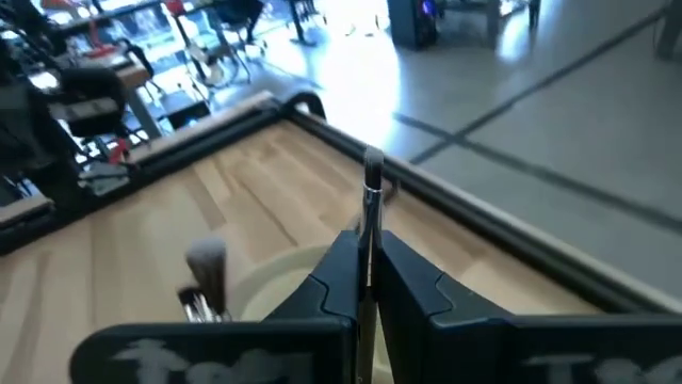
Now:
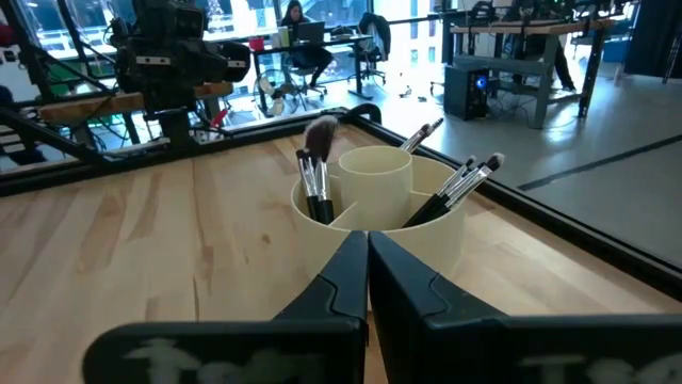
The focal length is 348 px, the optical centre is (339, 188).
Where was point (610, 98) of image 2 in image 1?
[558, 2]
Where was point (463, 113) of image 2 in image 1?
[413, 45]
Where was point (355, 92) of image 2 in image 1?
[297, 39]
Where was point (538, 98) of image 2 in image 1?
[488, 14]
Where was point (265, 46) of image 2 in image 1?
[185, 5]
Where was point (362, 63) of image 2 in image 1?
[298, 4]
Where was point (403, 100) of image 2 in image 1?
[349, 40]
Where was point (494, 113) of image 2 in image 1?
[445, 37]
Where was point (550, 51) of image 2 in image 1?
out of view
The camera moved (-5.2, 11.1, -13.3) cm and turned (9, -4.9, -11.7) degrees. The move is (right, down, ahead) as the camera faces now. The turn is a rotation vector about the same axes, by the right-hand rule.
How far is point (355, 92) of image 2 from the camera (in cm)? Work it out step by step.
Match in image 1: (297, 39)
Lens distortion: small
Without the rotation = (297, 39) rotated by (-9, 4.9, 11.7) degrees = (352, 98)
Disparity in y = 98 - 92 = 6 px, too small to triangulate
Depth by eye ≈ 464.6 cm
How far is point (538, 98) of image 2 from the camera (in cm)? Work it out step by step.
Match in image 1: (488, 14)
Lens distortion: small
Without the rotation = (488, 14) rotated by (-9, 4.9, 11.7) degrees = (542, 107)
Disparity in y = 107 - 98 = 9 px, too small to triangulate
Depth by eye ≈ 303.4 cm
